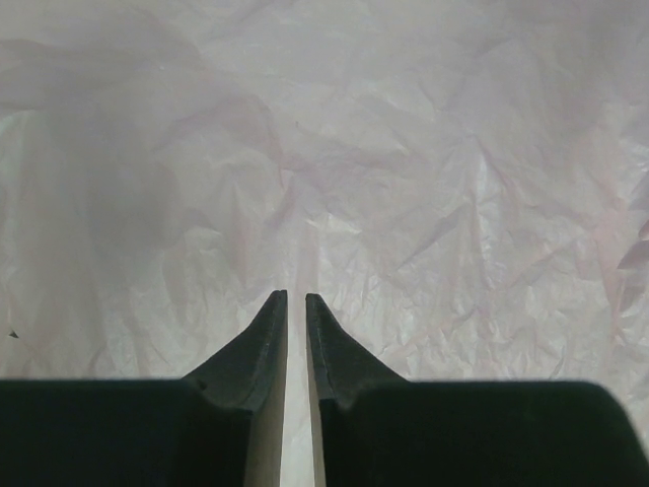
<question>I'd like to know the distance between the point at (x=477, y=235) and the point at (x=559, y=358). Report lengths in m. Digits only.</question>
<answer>0.116</answer>
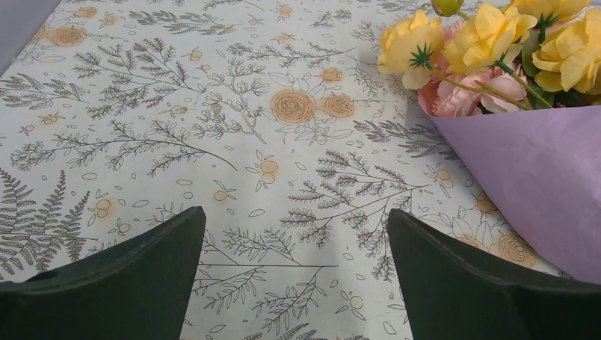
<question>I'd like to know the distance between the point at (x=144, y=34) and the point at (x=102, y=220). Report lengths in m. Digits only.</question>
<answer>0.193</answer>
